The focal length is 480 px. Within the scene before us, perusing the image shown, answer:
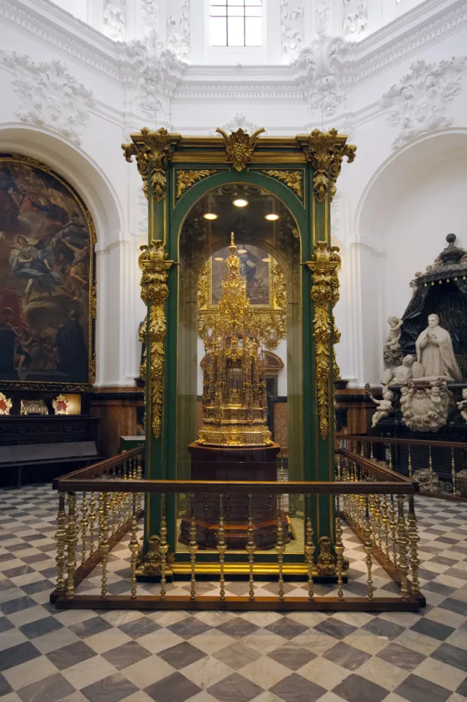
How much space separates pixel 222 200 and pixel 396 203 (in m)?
8.11

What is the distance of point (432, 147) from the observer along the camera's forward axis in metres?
10.5

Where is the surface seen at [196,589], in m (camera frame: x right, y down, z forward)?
(-0.32, 2.10, 4.24)

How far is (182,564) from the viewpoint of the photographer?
4539mm

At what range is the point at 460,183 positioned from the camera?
1067cm

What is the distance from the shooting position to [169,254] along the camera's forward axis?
4734mm

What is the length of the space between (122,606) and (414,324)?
895 cm

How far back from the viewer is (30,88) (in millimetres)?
9789

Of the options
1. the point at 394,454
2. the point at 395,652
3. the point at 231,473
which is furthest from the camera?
the point at 394,454

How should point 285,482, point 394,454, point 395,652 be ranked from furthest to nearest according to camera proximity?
point 394,454 > point 285,482 > point 395,652

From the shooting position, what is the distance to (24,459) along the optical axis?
9.14 m

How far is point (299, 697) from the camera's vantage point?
9.11ft

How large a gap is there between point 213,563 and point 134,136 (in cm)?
415

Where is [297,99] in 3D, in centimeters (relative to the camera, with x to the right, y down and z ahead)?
(159, -626, 1202)

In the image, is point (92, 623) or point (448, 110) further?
point (448, 110)

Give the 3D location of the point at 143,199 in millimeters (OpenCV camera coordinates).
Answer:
(-2119, -3572, 11430)

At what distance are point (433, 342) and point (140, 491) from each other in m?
7.55

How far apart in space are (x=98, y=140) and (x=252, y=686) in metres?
11.0

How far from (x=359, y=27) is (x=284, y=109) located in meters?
2.51

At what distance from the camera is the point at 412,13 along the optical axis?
33.6ft

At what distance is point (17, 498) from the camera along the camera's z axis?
27.1 ft

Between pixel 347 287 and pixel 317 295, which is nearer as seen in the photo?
pixel 317 295

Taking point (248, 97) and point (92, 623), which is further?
point (248, 97)
